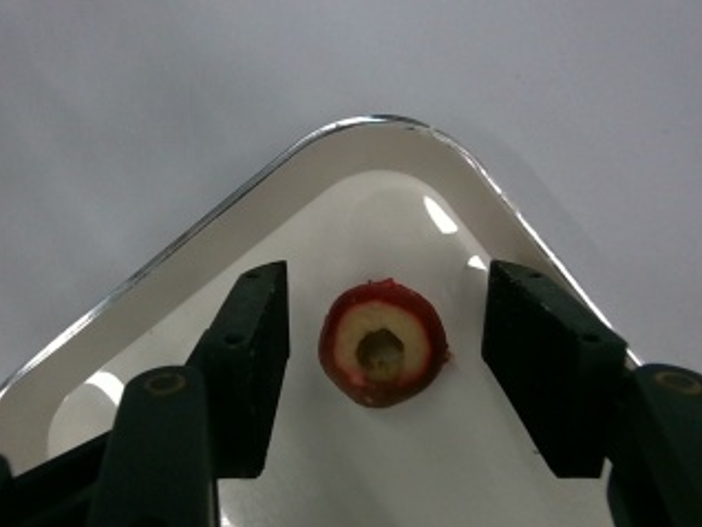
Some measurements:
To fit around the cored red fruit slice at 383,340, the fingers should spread 3 centimetres.
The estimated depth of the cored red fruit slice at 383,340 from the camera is 11 centimetres.
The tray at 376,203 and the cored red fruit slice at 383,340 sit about 4 centimetres from each other.
